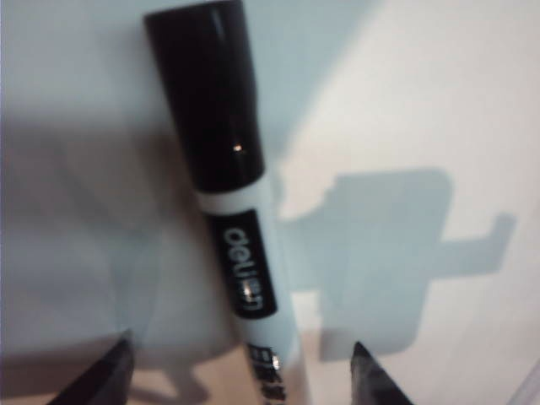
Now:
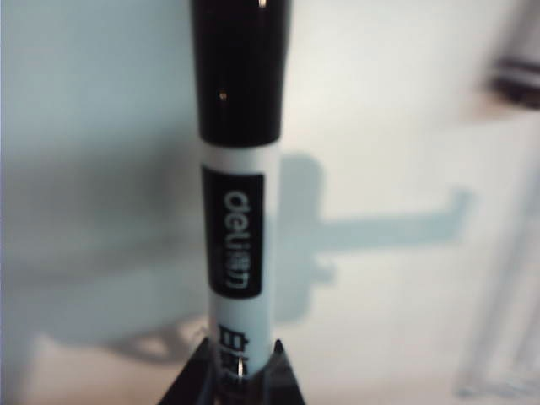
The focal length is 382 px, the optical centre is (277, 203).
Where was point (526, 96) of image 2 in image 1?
out of view
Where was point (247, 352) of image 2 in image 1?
moved
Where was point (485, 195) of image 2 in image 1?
out of view
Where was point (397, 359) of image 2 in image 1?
out of view
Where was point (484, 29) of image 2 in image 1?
out of view
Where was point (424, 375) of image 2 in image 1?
out of view
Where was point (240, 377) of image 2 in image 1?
on the gripper
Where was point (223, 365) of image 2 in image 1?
on the gripper
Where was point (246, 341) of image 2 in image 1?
moved
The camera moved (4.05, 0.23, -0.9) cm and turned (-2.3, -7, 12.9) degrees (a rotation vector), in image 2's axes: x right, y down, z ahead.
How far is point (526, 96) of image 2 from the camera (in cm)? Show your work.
Same point in image 1: out of view, so can't triangulate
Estimated depth ≈ 9.0 cm
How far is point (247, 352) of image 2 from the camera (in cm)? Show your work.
Same point in image 1: it moved, so can't triangulate
Estimated depth ≈ 7.6 cm
